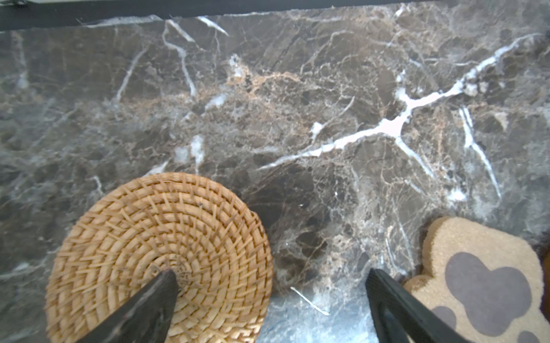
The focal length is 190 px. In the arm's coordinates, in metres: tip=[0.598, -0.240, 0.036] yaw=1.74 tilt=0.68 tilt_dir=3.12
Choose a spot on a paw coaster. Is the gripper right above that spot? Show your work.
Paw coaster: at (480, 286)
Going straight down, the gripper lands at: (268, 275)
Gap right in the image ≈ 0.139 m
Gap up in the image ≈ -0.014 m
Image right, in the arm's axes = (cos(yaw), sin(yaw)) = (cos(1.74), sin(1.74)) = (-0.168, 0.986)
Image up, in the arm's axes = (-sin(yaw), cos(yaw)) = (-0.986, -0.168)
Move = gap right × image right + gap up × image up = 0.139 × (-0.168, 0.986) + (-0.014) × (-0.986, -0.168) = (-0.010, 0.139) m
Target = tip + move = (0.598, -0.240) + (-0.010, 0.139) = (0.588, -0.101) m
Length of the move = √((-0.010)² + 0.139²) = 0.139 m
Lined up (within 0.02 m)? 0.139 ≥ 0.02, so no
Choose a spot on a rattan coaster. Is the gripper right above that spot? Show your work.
Rattan coaster: at (172, 220)
Going straight down, the gripper lands at: (268, 275)
Gap right in the image ≈ -0.051 m
Gap up in the image ≈ 0.028 m
Image right, in the arm's axes = (cos(yaw), sin(yaw)) = (cos(1.74), sin(1.74)) = (-0.168, 0.986)
Image up, in the arm's axes = (-sin(yaw), cos(yaw)) = (-0.986, -0.168)
Move = gap right × image right + gap up × image up = -0.051 × (-0.168, 0.986) + 0.028 × (-0.986, -0.168) = (-0.019, -0.055) m
Target = tip + move = (0.598, -0.240) + (-0.019, -0.055) = (0.579, -0.295) m
Length of the move = √((-0.019)² + (-0.055)²) = 0.058 m
Lined up (within 0.02 m)? 0.058 ≥ 0.02, so no
